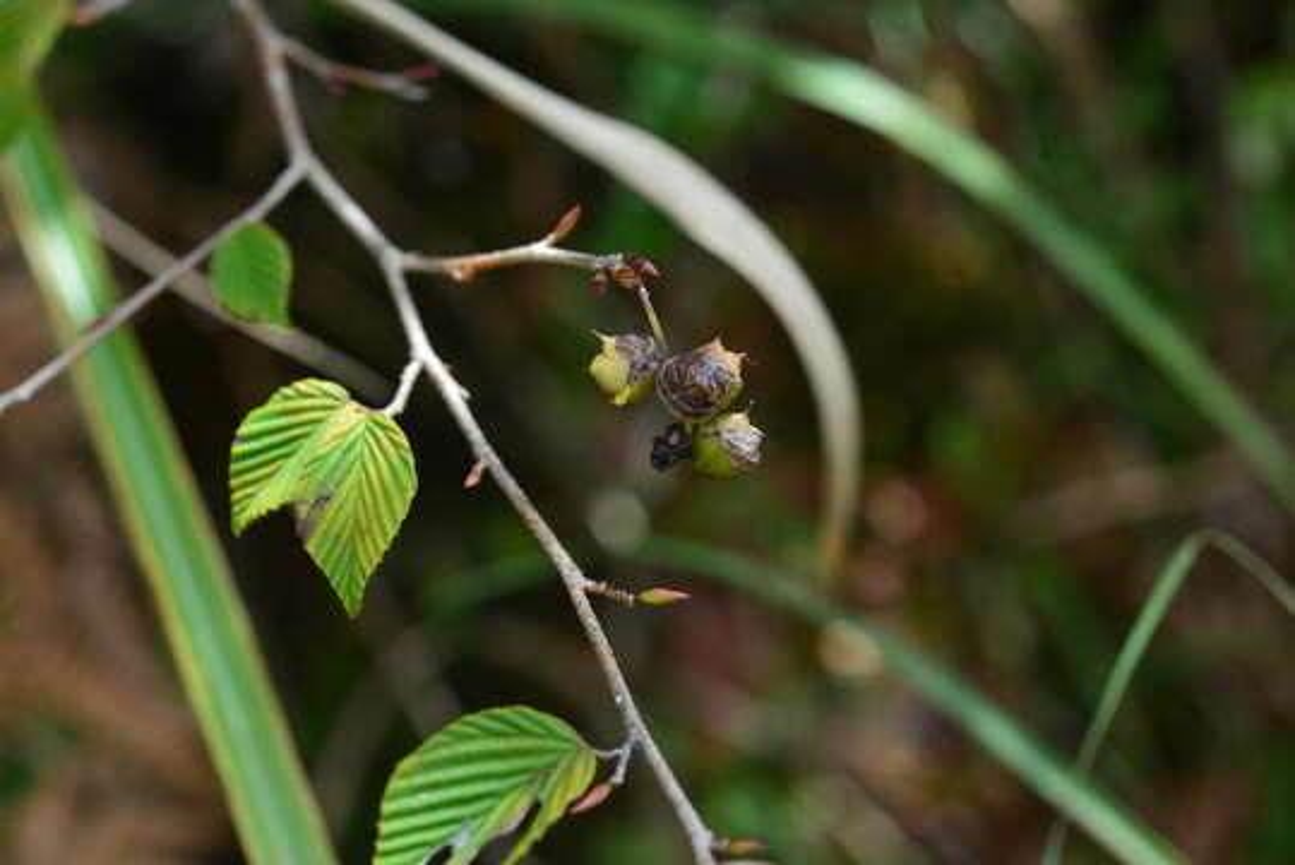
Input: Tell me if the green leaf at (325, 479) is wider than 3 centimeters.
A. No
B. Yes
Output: A
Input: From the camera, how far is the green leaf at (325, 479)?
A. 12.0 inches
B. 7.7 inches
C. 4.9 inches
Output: B
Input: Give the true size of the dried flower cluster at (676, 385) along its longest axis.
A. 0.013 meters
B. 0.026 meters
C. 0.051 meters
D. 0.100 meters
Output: B
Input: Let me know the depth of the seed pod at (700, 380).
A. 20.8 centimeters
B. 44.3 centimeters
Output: A
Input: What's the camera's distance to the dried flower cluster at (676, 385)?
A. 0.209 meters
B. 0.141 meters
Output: A
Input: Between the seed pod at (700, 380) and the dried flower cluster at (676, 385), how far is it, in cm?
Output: 0.3 centimeters.
